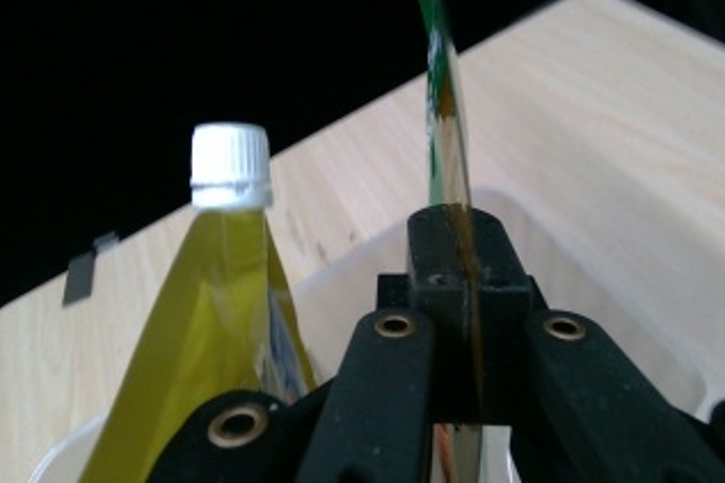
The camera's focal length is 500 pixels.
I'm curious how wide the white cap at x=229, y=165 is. Around 19 millimetres, I'd say.
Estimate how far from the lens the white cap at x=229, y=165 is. 122 millimetres, roughly.
